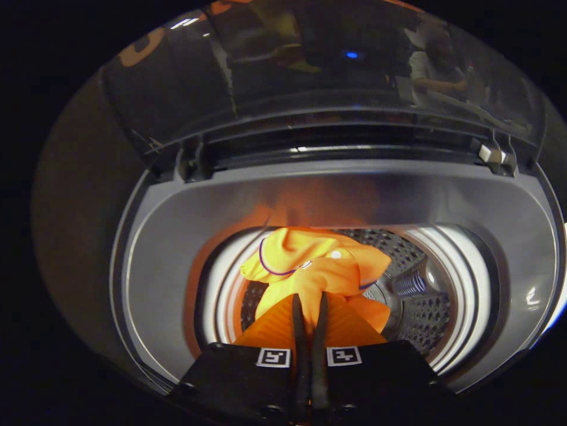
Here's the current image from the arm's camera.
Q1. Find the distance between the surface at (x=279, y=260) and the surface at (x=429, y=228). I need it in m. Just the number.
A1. 0.162

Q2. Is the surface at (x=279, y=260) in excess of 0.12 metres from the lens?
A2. Yes.

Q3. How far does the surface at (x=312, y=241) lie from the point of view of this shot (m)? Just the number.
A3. 0.165

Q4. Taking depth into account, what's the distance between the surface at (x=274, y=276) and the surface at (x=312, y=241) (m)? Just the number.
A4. 0.048

